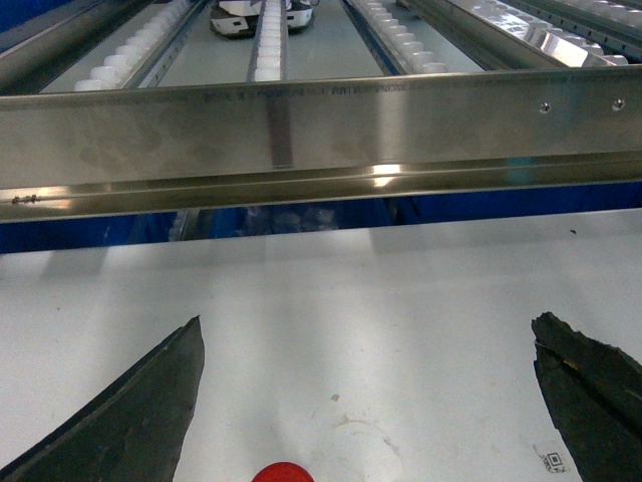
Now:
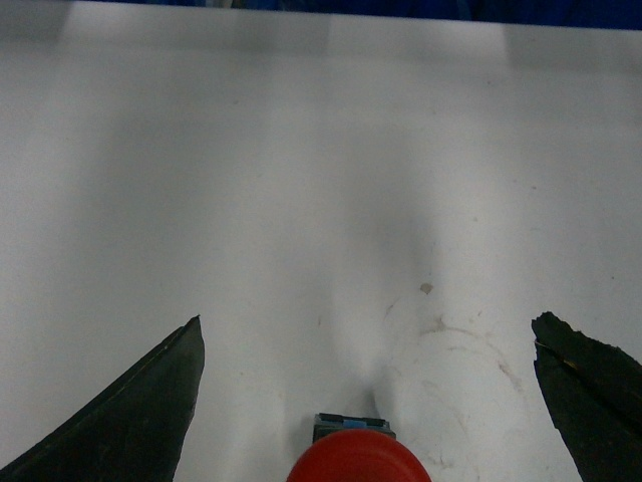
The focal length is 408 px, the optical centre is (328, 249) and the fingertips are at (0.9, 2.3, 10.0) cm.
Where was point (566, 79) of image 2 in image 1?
[408, 256]
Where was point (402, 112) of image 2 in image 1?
[313, 290]
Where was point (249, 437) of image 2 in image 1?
out of view
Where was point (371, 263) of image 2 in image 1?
[301, 386]
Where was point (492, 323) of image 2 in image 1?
[377, 414]
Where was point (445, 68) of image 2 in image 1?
[337, 259]
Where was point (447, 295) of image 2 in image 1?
[348, 400]
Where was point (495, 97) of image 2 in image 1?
[367, 273]
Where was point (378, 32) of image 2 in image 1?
[295, 243]
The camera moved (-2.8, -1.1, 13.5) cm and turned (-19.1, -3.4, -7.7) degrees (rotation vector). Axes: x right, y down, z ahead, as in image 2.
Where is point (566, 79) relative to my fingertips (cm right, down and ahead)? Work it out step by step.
In image 1: (408, 256)
Lens distortion: small
Corrected for the turn = (408, 256) rotated by (19.1, 3.4, 7.7) degrees = (446, 128)
Parallax in x = 446 - 566 = -120 px
Pixels from centre = 446 - 328 = 118 px
Depth = (focal length × move right - pixels from centre × move ahead) / parallax = (408 × (-2.8) - 118 × 13.5) / (-120) = (-1142.4 - 1593) / (-120) = -2735.4 / (-120) = 22.8 cm
Right of the camera = (x - centre x) × depth / focal length = (566 - 328) × 22.8 / 408 = 13.3 cm
Down from the camera = (y - centre y) × depth / focal length = (79 - 249) × 22.8 / 408 = -9.5 cm
Offset = (right, down, depth) - fingertips = (13.3, -9.5, 22.8) - (0.9, 2.3, 10.0) = (12.4, -11.8, 12.8) cm
Between the fingers? no
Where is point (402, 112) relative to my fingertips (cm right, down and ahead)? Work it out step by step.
In image 1: (313, 290)
Lens distortion: small
Corrected for the turn = (313, 290) rotated by (19.1, 3.4, 7.7) degrees = (341, 152)
Parallax in x = 341 - 402 = -61 px
Pixels from centre = 341 - 328 = 13 px
Depth = (focal length × move right - pixels from centre × move ahead) / parallax = (408 × (-2.8) - 13 × 13.5) / (-61) = (-1142.4 - 175.5) / (-61) = -1317.9 / (-61) = 21.6 cm
Right of the camera = (x - centre x) × depth / focal length = (402 - 328) × 21.6 / 408 = 3.9 cm
Down from the camera = (y - centre y) × depth / focal length = (112 - 249) × 21.6 / 408 = -7.3 cm
Offset = (right, down, depth) - fingertips = (3.9, -7.3, 21.6) - (0.9, 2.3, 10.0) = (3.0, -9.6, 11.6) cm
Between the fingers? no
